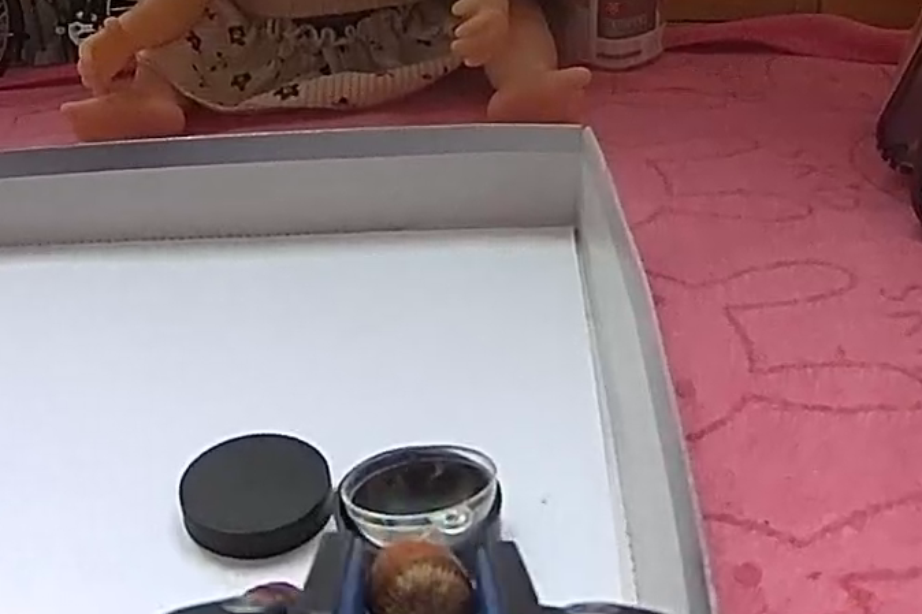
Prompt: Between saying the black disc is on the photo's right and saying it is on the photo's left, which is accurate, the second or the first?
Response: the second

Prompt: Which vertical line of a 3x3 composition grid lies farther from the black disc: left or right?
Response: right

